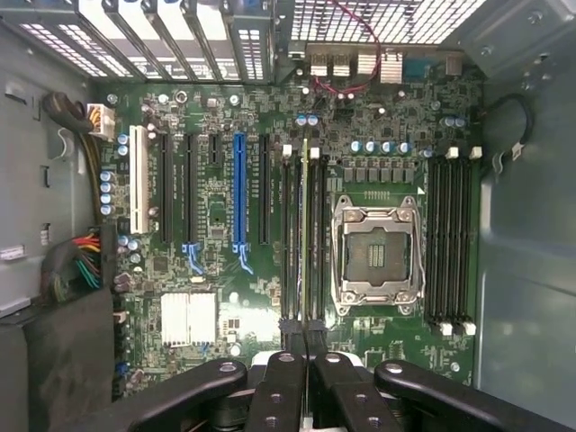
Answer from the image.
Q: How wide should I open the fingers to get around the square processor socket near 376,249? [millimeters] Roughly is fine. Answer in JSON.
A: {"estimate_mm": 77}
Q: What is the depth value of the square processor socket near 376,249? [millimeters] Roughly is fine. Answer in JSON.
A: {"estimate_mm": 301}
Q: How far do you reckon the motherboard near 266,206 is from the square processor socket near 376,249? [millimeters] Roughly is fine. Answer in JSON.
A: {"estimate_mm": 100}
